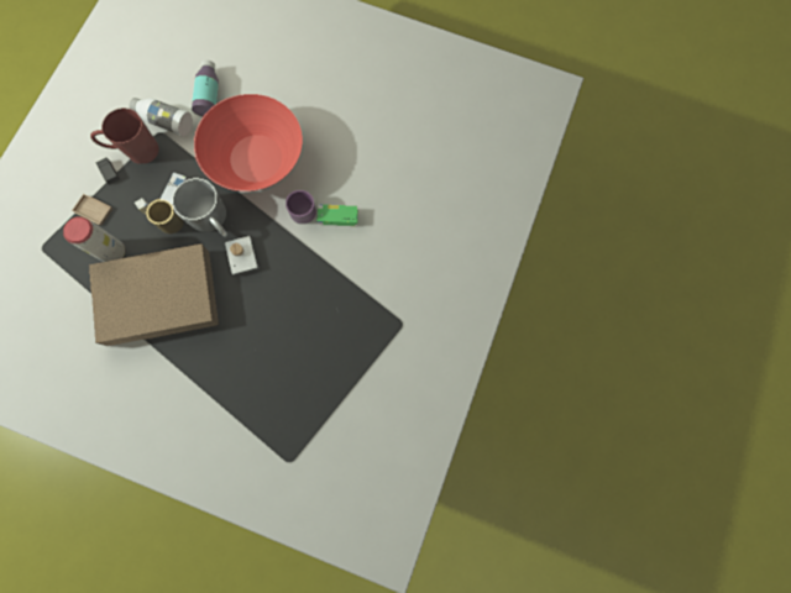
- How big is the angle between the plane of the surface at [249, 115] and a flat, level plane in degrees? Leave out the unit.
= 52
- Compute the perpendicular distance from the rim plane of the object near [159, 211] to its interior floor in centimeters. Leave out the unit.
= 5.3
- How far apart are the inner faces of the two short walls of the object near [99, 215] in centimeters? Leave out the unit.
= 6.4
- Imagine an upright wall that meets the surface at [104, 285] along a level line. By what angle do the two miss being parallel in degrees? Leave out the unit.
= 90
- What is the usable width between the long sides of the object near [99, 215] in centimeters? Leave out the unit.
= 4.0
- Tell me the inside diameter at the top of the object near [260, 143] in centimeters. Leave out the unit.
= 21.6
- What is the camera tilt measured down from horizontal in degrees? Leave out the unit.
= 76
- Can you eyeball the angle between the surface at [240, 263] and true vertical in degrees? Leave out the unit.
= 89
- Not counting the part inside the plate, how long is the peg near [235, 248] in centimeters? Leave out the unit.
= 1.4
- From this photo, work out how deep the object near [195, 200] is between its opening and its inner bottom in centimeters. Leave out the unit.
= 7.2
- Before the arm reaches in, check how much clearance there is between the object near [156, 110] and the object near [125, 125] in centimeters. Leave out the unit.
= 1.9
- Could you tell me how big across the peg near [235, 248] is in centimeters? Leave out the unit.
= 2.5
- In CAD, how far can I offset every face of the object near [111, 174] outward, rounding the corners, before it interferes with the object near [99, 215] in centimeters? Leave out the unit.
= 4.1
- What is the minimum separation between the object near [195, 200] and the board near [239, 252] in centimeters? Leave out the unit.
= 1.3
